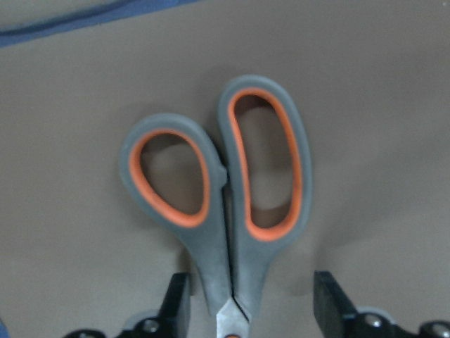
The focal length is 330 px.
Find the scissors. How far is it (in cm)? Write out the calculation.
Location: (232, 272)
Opposite edges: (179, 238), (309, 158)
Apparent size = sqrt((309 - 179)**2 + (238 - 158)**2) = 153 px
Physical size ~ 6.7 cm
Distance = focal length * physical size / apparent size = 330 * 6.7 / 153 = 14.5 cm
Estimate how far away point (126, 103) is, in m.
0.138
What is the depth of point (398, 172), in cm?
14.5
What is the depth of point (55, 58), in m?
0.134
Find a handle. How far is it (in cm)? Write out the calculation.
Location: (256, 244)
Opposite edges: (233, 197), (311, 190)
Apparent size = sqrt((311 - 233)**2 + (197 - 190)**2) = 78 px
Physical size ~ 3.5 cm
Distance = focal length * physical size / apparent size = 330 * 3.5 / 78 = 14.8 cm
